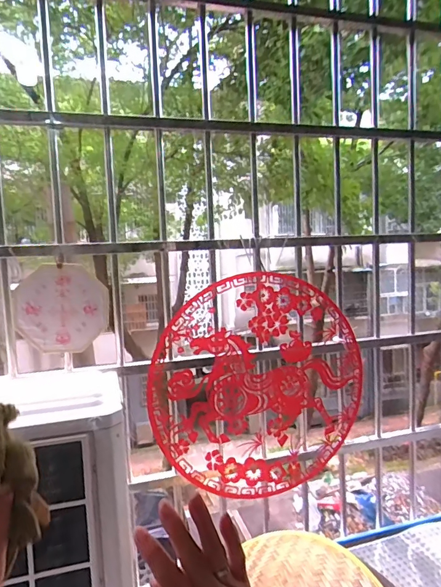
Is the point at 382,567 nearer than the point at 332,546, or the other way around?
the point at 332,546

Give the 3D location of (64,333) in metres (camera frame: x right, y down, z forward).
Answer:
(-0.328, 0.085, 0.860)

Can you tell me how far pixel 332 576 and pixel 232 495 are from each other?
1.777 ft

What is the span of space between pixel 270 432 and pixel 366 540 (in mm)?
992

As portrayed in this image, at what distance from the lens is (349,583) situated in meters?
0.72

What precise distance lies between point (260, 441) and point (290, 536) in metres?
0.62

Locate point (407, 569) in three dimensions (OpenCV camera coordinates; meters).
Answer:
(0.463, 0.684, 1.009)

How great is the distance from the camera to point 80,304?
2.848 feet

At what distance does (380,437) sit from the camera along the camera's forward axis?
3.644 ft

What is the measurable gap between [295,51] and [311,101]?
151.4 cm

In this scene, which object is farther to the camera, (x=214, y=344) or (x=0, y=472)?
(x=214, y=344)

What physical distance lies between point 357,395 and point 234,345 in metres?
0.13

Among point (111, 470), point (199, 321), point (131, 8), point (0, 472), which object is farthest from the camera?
point (131, 8)

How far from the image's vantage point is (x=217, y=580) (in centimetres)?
32.1

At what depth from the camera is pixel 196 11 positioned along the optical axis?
0.95 m

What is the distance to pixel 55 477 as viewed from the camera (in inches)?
27.92

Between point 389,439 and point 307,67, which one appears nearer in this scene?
point 389,439

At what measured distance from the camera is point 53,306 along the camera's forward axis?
861 mm

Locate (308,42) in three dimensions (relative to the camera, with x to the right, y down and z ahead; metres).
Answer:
(0.488, -1.388, 2.251)

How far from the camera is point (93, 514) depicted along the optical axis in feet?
2.01

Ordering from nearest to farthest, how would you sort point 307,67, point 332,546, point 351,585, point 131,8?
1. point 351,585
2. point 332,546
3. point 131,8
4. point 307,67

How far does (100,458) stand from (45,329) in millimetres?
347

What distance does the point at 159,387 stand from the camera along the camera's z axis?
32.7 cm
